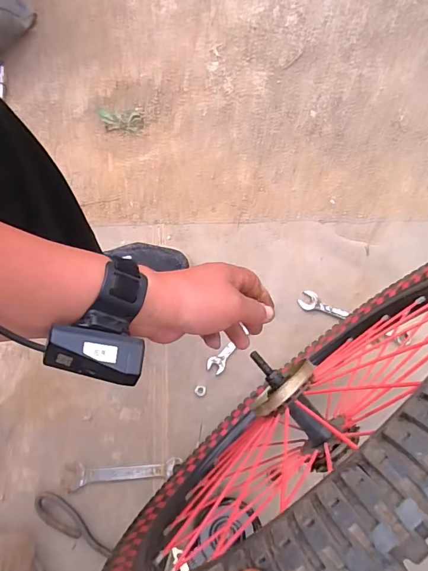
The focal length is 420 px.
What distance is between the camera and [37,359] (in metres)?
0.68

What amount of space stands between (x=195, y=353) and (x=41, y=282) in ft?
1.37

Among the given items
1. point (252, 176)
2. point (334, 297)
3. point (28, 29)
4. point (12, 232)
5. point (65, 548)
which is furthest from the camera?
point (28, 29)

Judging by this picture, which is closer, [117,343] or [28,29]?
[117,343]

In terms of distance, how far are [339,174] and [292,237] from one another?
173mm

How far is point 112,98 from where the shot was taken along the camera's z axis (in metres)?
0.88

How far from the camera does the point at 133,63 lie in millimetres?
910

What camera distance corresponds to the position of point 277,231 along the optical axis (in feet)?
2.58

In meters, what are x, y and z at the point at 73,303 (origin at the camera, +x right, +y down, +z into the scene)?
(-0.106, 0.013, 0.316)

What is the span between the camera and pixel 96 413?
0.66m

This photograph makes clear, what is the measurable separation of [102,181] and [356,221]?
49.3 centimetres

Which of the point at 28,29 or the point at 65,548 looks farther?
the point at 28,29

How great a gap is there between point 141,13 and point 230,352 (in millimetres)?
791

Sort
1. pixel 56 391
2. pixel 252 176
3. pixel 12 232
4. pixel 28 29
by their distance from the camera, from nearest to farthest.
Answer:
1. pixel 12 232
2. pixel 56 391
3. pixel 252 176
4. pixel 28 29

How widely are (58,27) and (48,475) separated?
3.075 ft

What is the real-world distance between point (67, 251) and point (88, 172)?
0.55 meters

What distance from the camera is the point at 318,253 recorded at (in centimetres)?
76.8

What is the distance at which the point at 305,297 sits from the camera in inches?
29.07

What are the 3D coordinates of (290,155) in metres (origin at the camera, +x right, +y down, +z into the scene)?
(0.153, -0.260, 0.841)

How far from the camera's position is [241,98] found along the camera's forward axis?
883 mm

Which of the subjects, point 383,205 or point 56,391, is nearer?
point 56,391

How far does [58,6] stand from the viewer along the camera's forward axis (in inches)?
38.12

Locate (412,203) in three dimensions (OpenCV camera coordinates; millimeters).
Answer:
(387, -160, 818)
